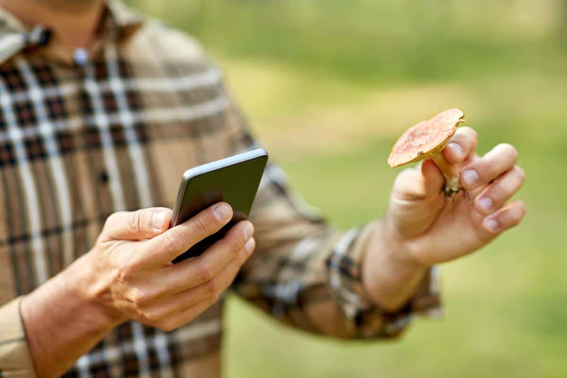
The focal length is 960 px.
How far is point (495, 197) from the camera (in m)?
0.951
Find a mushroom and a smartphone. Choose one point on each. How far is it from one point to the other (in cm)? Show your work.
Mushroom: at (430, 146), depth: about 90.0 cm
Smartphone: at (218, 189), depth: about 89.3 cm
Difference across the image: about 20.2 cm
Depth difference = 90.0 - 89.3 = 0.7 cm
Straight-line distance = sqrt(difference across the image^2 + depth difference^2) = sqrt(20.2^2 + 0.7^2) = 20.2 cm
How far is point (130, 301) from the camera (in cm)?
93.3
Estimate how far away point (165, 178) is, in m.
1.215
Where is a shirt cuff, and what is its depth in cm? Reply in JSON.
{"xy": [355, 295], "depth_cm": 117.1}
